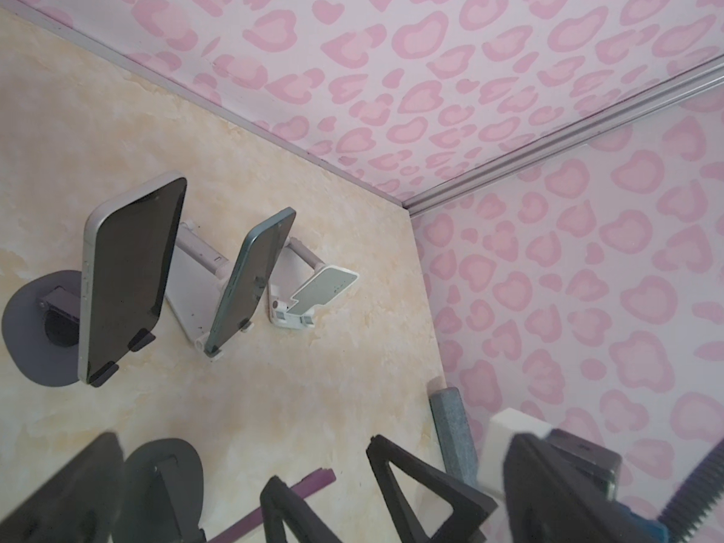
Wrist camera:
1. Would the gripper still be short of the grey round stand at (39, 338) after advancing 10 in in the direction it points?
No
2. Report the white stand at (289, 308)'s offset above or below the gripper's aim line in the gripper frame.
9.0 in down
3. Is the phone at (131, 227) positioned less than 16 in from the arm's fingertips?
Yes
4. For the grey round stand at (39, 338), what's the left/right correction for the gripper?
8.3 in to the left
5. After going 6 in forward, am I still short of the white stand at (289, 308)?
Yes
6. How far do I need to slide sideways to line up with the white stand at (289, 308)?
1.2 in to the left
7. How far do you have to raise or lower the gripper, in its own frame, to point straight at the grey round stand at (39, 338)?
5.0 in down
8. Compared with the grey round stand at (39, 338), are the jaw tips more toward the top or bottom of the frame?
Bottom
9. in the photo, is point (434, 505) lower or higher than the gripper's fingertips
Lower
